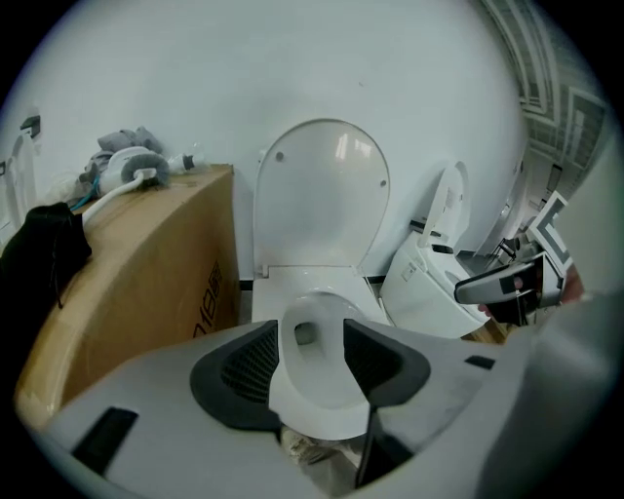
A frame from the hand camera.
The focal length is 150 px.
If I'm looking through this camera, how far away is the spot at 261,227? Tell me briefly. Close to 33.8 cm.
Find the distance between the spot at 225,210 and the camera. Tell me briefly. About 40.4 cm.
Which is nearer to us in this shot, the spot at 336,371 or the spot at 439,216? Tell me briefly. the spot at 336,371
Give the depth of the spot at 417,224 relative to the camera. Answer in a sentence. The camera is 77.8 cm from the spot at 417,224.
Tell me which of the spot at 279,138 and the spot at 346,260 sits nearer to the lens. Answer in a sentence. The spot at 279,138 is in front.
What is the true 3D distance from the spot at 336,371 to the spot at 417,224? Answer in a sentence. The distance is about 87.5 cm.
